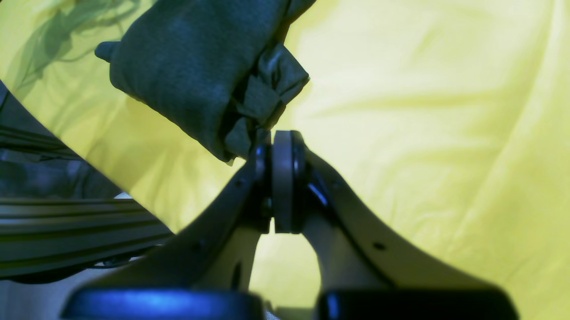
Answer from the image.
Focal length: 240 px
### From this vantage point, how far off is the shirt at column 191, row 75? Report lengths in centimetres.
21.2 cm

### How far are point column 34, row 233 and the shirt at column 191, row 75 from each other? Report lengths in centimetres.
24.1 cm

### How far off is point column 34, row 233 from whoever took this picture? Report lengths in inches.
10.0 in

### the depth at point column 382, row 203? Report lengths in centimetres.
21.3 cm

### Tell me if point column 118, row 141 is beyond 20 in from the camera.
no

